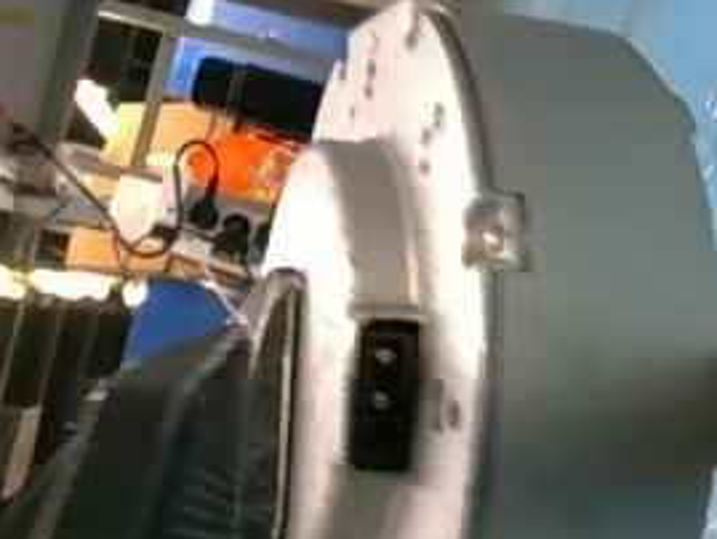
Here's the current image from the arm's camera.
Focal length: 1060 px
Can you tell how far the housing at (537, 388) is from the camera? Tell me briefly.
Answer: Depth: 3.6 inches.
Need the closer of the spot at (139, 449) and the spot at (435, 44) to the camera. Tell me briefly.
Answer: The nearer one is the spot at (139, 449).
How far away does the spot at (622, 1) sit from the point where this was shot? Tell me briefly.
Answer: 20.1 inches or so.
Measure the spot at (25, 110) to the housing at (537, 388), straight line. Tell me briefly.
Answer: approx 39.3 inches
distance camera the spot at (513, 438)
Tell me briefly.
Answer: Around 3.6 inches.
